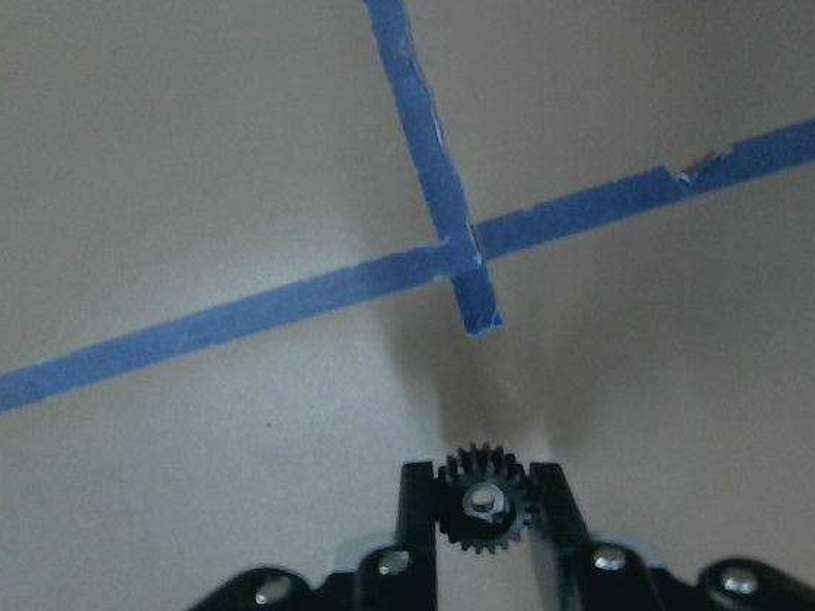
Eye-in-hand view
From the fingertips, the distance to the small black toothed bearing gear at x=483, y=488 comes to 1.2 cm.
